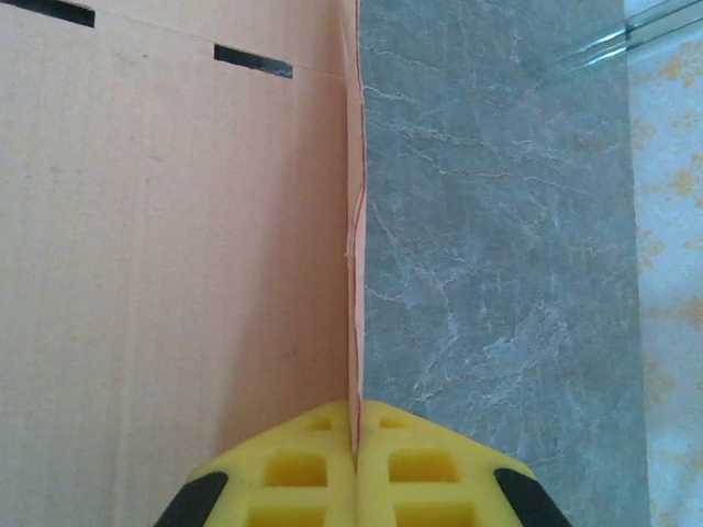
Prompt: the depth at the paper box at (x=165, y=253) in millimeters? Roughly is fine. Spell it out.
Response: One hundred eight millimetres.

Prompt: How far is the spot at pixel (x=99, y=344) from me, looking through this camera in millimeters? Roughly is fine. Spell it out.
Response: Ninety-seven millimetres.

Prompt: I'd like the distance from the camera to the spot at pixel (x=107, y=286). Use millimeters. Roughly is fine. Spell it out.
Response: Ninety-nine millimetres.

